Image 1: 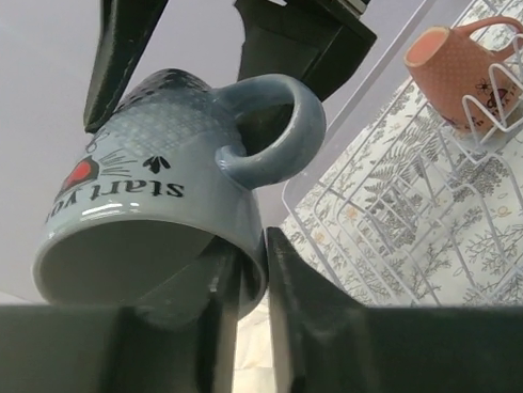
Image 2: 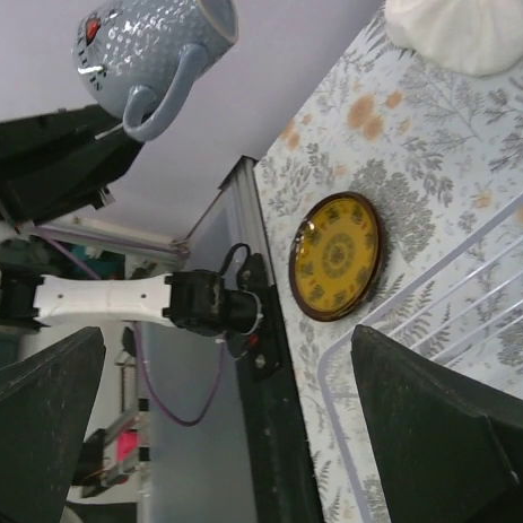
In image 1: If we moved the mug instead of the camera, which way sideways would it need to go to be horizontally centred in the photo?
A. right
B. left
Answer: A
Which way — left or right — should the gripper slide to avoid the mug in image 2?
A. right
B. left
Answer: A
